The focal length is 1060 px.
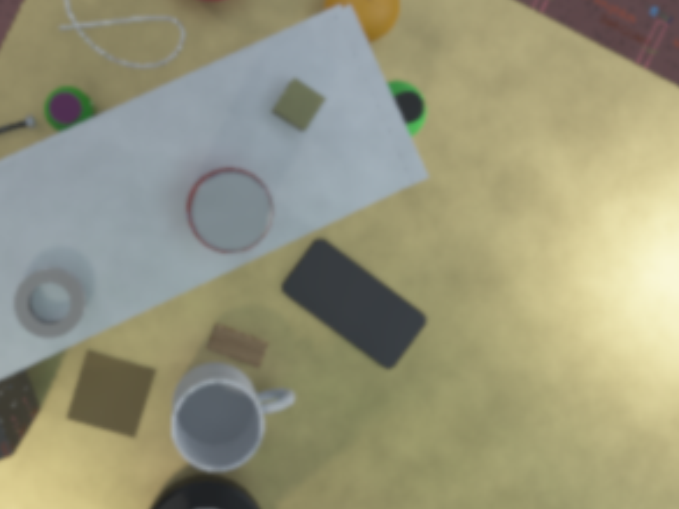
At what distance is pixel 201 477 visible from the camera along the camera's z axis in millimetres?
1101

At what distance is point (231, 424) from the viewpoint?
111.4 cm

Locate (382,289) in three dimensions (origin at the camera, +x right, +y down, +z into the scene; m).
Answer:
(0.043, 0.036, 1.125)

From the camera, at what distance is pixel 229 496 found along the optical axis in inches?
42.82

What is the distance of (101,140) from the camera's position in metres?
0.817

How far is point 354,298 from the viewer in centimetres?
112.1

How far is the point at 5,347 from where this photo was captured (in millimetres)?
817

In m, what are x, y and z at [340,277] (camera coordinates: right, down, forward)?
(-0.001, 0.024, 1.117)

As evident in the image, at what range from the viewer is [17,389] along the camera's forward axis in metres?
1.009

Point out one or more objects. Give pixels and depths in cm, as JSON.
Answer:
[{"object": "jar", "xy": [229, 210], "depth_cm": 72.3}, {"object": "mug", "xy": [222, 417], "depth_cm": 111.2}, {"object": "phone", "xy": [354, 303], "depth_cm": 112.2}]

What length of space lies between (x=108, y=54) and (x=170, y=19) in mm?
74

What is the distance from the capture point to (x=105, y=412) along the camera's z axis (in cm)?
109.5
